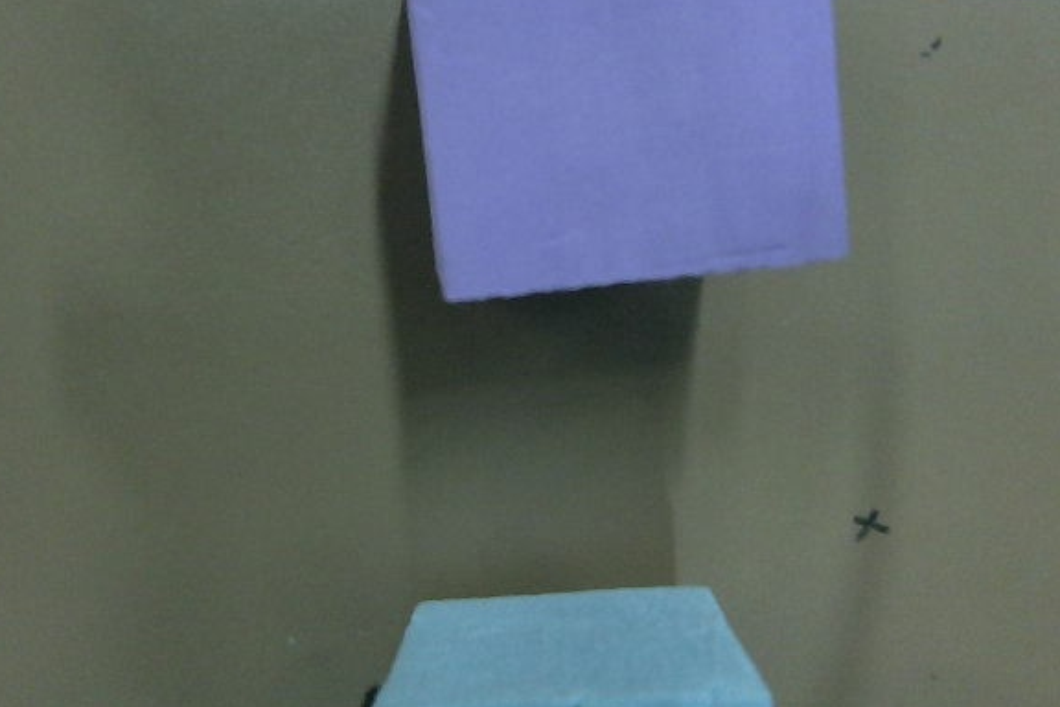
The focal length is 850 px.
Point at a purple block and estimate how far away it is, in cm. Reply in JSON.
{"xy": [621, 15], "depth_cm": 11.9}
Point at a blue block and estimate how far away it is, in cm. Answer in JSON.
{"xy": [621, 650], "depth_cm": 14.9}
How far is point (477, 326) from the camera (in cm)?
18.2
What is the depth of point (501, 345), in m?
0.182
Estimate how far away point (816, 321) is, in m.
0.188
